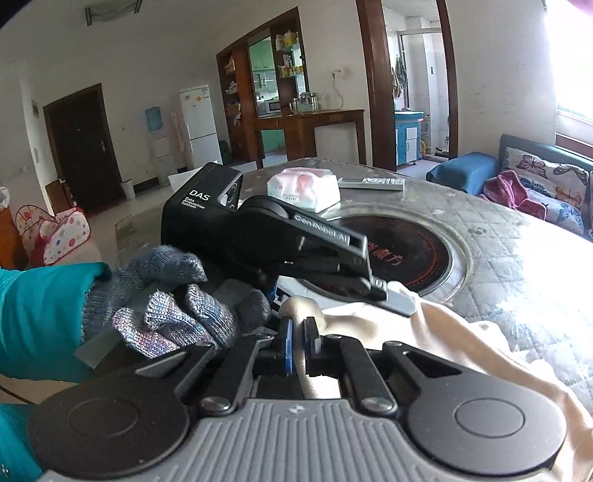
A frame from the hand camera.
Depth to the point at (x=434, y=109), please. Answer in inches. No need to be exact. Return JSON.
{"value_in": 130}
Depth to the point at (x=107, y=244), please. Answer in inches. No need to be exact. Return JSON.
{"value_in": 92}
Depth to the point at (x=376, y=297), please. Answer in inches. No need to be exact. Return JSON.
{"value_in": 8}
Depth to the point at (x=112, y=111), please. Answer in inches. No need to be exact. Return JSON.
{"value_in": 121}
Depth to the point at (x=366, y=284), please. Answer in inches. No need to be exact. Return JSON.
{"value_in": 7}
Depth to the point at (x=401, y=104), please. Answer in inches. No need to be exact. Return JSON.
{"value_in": 126}
